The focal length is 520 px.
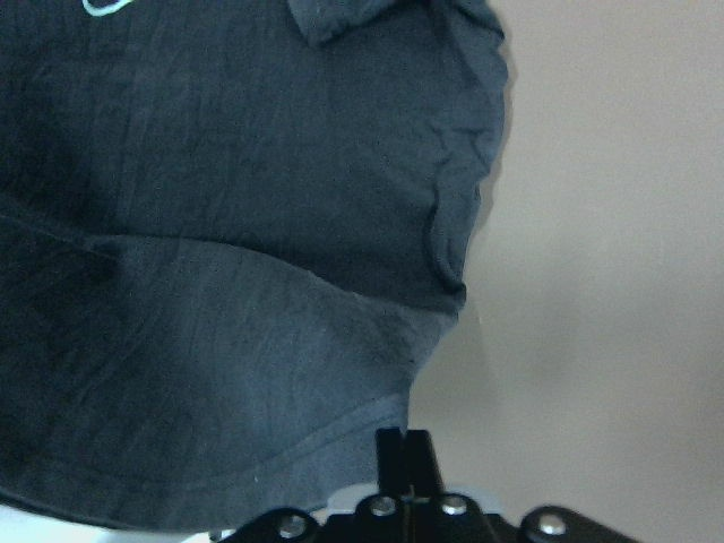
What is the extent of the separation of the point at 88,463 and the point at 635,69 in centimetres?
34.8

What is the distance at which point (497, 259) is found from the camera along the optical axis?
33.6 cm

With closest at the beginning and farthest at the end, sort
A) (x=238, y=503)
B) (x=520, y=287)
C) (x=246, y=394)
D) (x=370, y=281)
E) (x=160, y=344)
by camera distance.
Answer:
(x=238, y=503), (x=246, y=394), (x=160, y=344), (x=370, y=281), (x=520, y=287)

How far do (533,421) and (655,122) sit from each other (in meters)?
0.20

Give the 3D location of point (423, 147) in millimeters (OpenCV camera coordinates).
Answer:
(35, -71, 305)

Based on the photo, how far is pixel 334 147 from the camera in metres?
0.31

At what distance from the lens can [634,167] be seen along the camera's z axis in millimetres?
321

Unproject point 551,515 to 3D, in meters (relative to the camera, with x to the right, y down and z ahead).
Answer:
(0.036, 0.047, 0.100)

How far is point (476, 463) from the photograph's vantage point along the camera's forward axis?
344 millimetres

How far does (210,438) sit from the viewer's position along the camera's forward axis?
0.693 feet

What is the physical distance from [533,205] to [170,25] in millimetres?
245

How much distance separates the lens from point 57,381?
223 millimetres

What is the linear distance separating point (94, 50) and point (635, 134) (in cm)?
32.4

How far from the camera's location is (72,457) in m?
0.20

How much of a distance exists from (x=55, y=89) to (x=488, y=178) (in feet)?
0.86

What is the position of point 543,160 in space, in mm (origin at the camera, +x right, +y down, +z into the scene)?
(114, -69, 330)

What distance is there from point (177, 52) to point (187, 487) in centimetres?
23.7

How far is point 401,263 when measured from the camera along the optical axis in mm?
295

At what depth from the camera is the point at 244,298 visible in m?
0.25

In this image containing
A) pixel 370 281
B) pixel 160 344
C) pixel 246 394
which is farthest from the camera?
pixel 370 281

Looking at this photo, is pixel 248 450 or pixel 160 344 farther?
pixel 160 344

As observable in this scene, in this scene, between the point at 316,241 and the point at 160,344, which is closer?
the point at 160,344
